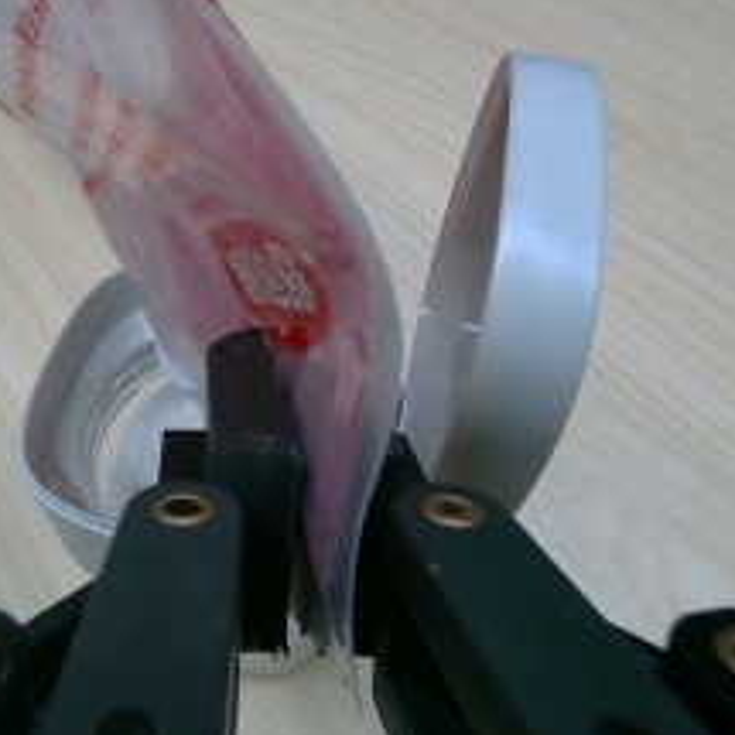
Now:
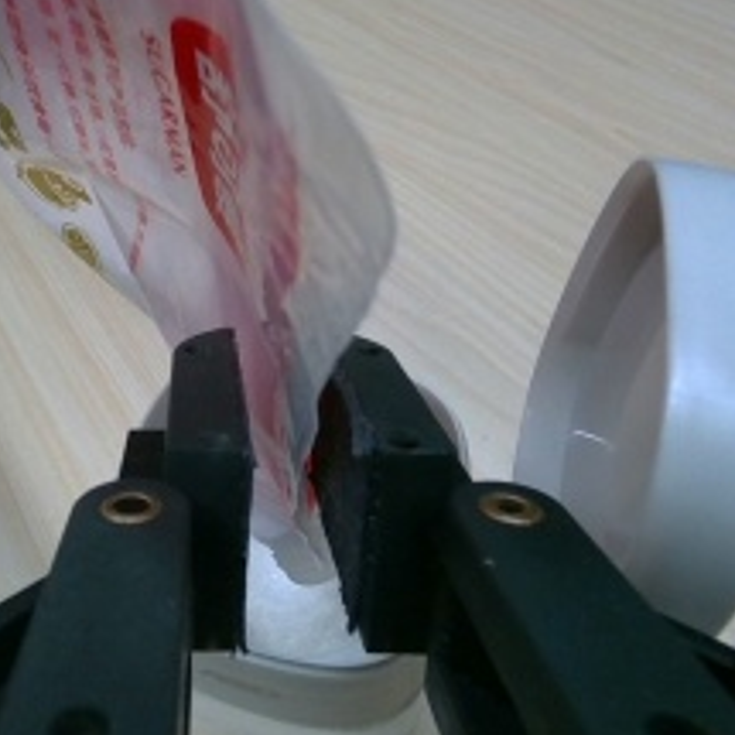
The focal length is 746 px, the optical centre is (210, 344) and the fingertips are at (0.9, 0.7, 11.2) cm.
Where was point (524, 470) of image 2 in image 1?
[419, 365]
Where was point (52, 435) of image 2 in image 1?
out of view
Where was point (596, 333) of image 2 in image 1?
[485, 233]
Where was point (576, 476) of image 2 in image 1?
[464, 369]
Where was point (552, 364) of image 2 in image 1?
[446, 265]
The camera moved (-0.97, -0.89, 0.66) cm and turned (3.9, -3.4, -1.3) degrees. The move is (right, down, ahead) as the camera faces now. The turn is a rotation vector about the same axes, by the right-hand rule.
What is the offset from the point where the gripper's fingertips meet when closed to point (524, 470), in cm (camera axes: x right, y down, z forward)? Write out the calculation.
Match in image 1: (419, 365)
Lens distortion: small
Corrected for the turn = (419, 365) rotated by (-3.9, 3.4, 1.3) degrees = (468, 422)
Parallax in x = 468 - 524 = -56 px
Pixels from centre = 468 - 210 = 258 px
Depth = (focal length * move right - pixels from centre * move ahead) / parallax = (746 * (-0.97) - 258 * 0.66) / (-56) = (-723.62 - 170.28) / (-56) = -893.9 / (-56) = 16.0 cm
Right of the camera = (x - centre x) * depth / focal length = (524 - 210) * 16.0 / 746 = 6.7 cm
Down from the camera = (y - centre y) * depth / focal length = (470 - 344) * 16.0 / 746 = 2.7 cm
Offset = (right, down, depth) - fingertips = (6.7, 2.7, 16.0) - (0.9, 0.7, 11.2) = (5.8, 2.0, 4.8) cm
Between the fingers? no
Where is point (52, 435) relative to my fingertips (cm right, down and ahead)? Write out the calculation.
Match in image 1: out of view, so can't triangulate
Depth ~ 30.3 cm
Right of the camera = (x - centre x) * depth / focal length = (52 - 210) * 30.3 / 746 = -6.4 cm
Down from the camera = (y - centre y) * depth / focal length = (435 - 344) * 30.3 / 746 = 3.7 cm
Offset = (right, down, depth) - fingertips = (-6.4, 3.7, 30.3) - (0.9, 0.7, 11.2) = (-7.3, 3.0, 19.1) cm
Between the fingers? no
